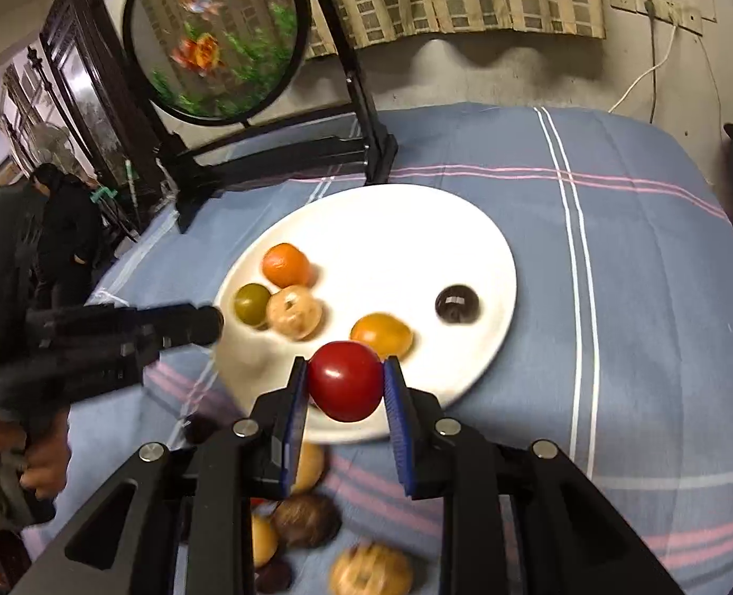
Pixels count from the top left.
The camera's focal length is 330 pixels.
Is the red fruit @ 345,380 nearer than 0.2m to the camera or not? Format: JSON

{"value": true}

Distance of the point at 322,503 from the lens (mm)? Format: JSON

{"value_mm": 170}

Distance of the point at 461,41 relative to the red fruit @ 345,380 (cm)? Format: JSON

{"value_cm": 97.5}

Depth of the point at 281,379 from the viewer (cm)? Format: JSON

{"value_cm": 24.3}

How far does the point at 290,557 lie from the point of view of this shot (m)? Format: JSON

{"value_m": 0.159}

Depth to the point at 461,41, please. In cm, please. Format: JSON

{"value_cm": 67.6}

